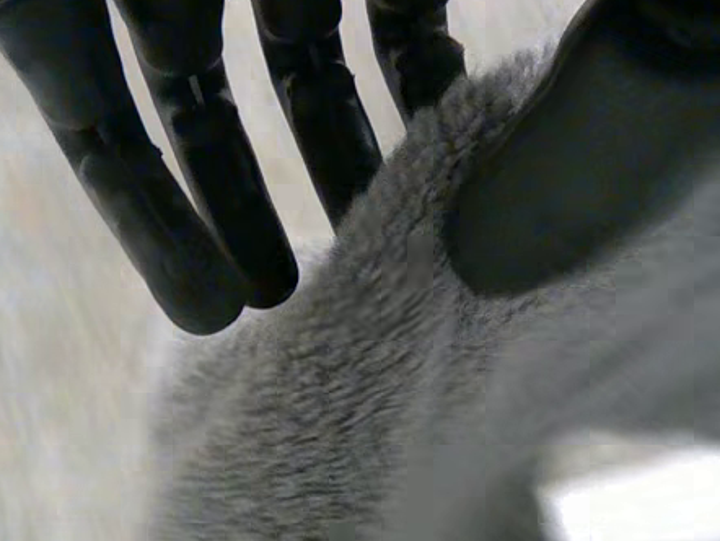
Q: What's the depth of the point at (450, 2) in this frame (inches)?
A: Around 28.0 inches.
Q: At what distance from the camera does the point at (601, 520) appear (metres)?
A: 0.570 metres or so.
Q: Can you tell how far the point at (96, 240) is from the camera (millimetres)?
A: Its depth is about 659 millimetres.
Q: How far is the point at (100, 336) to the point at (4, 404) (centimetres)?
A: Around 11.5 centimetres, point to point.
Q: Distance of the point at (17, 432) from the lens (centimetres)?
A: The camera is 64.1 centimetres from the point at (17, 432).
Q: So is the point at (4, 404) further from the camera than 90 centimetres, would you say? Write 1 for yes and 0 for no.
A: 0
